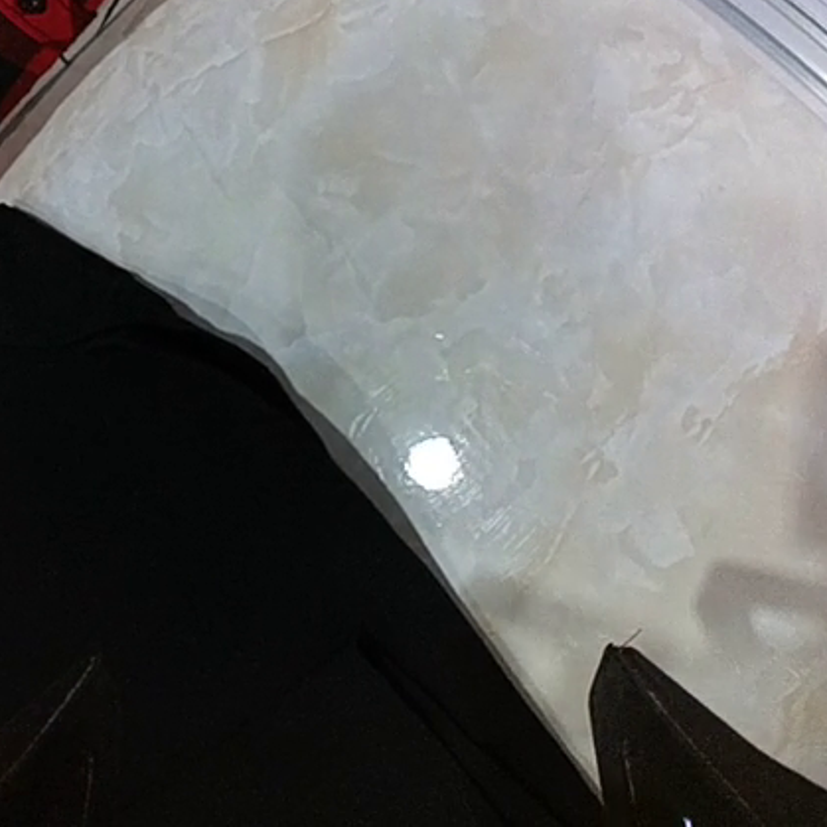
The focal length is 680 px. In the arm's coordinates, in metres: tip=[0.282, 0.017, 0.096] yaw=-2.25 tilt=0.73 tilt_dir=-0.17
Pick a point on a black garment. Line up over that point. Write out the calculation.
Black garment: at (83, 589)
Going straight down, the gripper lands at: (486, 595)
Error right in the picture ≈ -0.144 m
Error up in the picture ≈ -0.007 m
Picture right, in the arm's axes = (cos(yaw), sin(yaw)) = (cos(-2.25), sin(-2.25)) = (-0.628, -0.778)
Picture up, in the arm's axes = (-sin(yaw), cos(yaw)) = (0.778, -0.628)
Move = error right × picture right + error up × picture up = -0.144 × (-0.628, -0.778) + (-0.007) × (0.778, -0.628) = (0.085, 0.116) m
Goal = tip + move = (0.282, 0.017) + (0.085, 0.116) = (0.367, 0.133) m
Distance to move = √(0.085² + 0.116²) = 0.144 m
Lined up before the move (within 0.02 m)? 0.144 ≥ 0.02, so no
